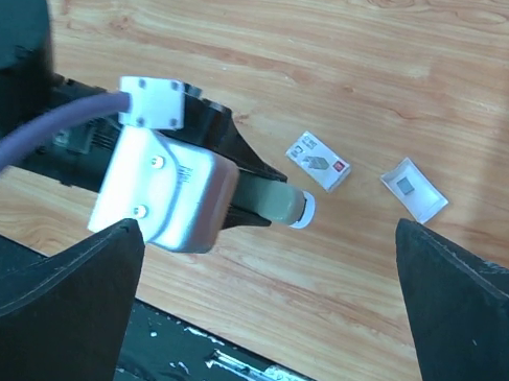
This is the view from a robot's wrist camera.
From the fingertips, how far forward (along the gripper axis) is the small white box at 310,155? Measure in mm.
195
Estimate the left/right move needed to align the gripper with the small white box at 310,155. Measure in mm.
44 right
